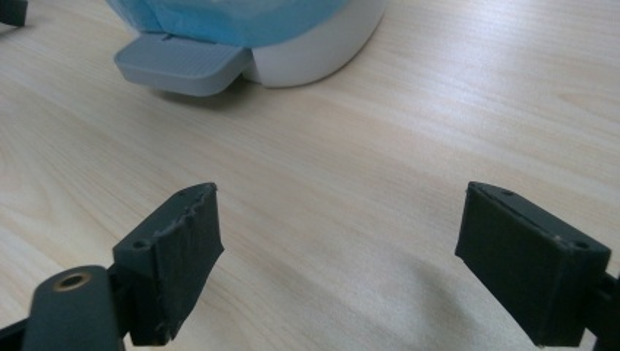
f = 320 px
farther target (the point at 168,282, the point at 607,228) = the point at 607,228
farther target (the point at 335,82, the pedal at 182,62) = the point at 335,82
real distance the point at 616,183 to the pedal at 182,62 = 21.0 cm
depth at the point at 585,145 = 15.2 cm
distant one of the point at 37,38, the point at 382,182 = the point at 37,38
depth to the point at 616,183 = 13.9 cm
